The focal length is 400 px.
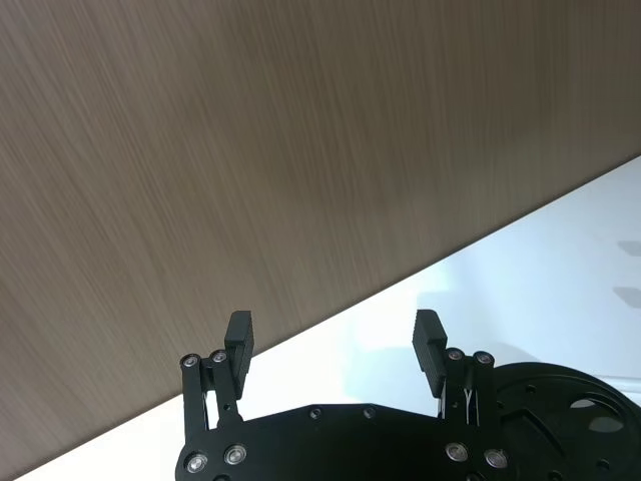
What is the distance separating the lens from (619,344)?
0.307 m

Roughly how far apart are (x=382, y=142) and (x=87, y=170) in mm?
268

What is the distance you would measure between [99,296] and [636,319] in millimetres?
452

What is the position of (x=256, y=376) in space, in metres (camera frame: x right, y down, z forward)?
(-0.062, 0.133, 0.391)

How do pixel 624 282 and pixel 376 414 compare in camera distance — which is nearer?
pixel 376 414

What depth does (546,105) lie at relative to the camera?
47.8 centimetres

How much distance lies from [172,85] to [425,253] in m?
0.327

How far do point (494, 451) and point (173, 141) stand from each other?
0.308 metres

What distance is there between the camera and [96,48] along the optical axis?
28.3cm

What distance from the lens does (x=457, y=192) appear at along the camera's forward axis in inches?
18.38

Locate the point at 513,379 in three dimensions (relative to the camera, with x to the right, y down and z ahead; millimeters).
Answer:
(89, 63, 180)

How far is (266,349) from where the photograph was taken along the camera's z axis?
0.423 metres

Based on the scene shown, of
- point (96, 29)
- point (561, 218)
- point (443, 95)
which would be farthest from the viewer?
point (561, 218)

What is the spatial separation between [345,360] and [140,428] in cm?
20.3

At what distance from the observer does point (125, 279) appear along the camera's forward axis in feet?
1.116

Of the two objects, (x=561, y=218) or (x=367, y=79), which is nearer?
(x=367, y=79)

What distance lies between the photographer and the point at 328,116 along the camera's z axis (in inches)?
14.64

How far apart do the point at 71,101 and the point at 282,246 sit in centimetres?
21.1

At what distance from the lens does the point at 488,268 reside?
1.454ft

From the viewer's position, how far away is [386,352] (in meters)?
0.371

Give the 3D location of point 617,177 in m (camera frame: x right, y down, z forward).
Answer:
(0.422, -0.091, 0.552)

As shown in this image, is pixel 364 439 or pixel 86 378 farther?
pixel 86 378

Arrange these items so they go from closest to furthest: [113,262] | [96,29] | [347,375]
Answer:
[96,29], [113,262], [347,375]
